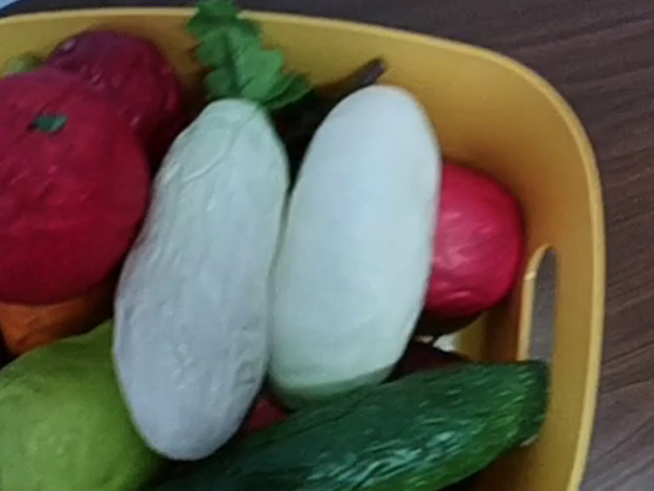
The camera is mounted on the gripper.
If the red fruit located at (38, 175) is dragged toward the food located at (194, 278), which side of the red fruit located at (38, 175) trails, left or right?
left
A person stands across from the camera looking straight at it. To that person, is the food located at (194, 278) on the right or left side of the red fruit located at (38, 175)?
left
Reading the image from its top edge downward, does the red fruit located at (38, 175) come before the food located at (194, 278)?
yes
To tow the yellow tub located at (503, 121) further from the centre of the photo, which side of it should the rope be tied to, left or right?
right
